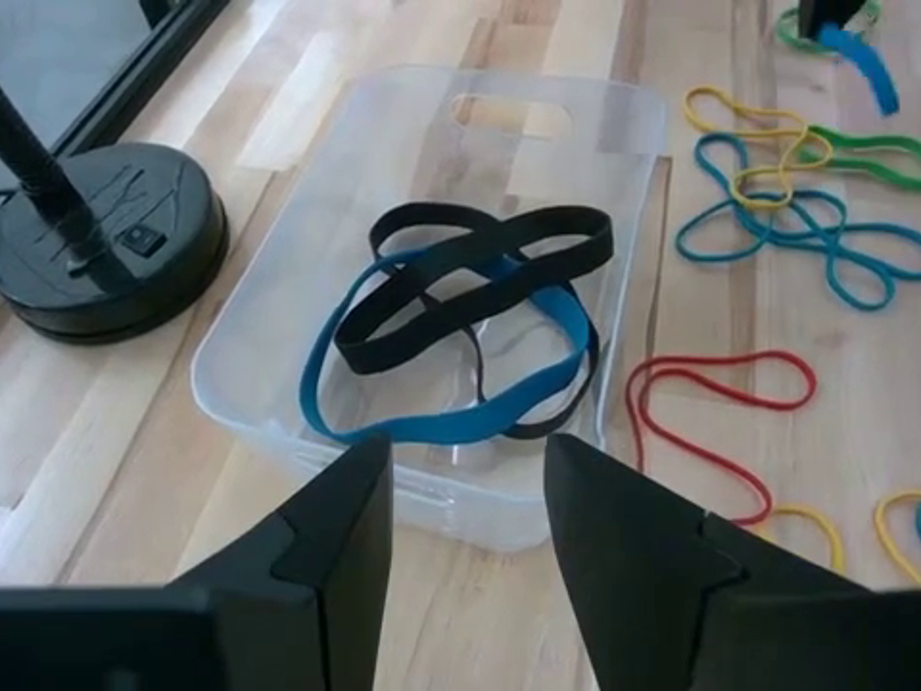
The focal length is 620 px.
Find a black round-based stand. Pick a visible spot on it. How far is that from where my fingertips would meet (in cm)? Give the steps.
Where the fingertips would meet: at (471, 460), depth ≈ 11.0 cm
Black round-based stand: at (104, 271), depth ≈ 31.3 cm
Forward = object depth - fingertip depth = 31.3 - 11.0 = 20.3 cm
Right of the fingertips ≈ -16.7 cm
Down from the fingertips ≈ -6.0 cm
Straight-line distance = √(forward² + right² + down²) = √(20.3² + (-16.7)² + (-6.0)²) = 27.0 cm
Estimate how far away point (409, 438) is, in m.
0.25
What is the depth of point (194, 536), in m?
0.26
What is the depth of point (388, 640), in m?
0.23
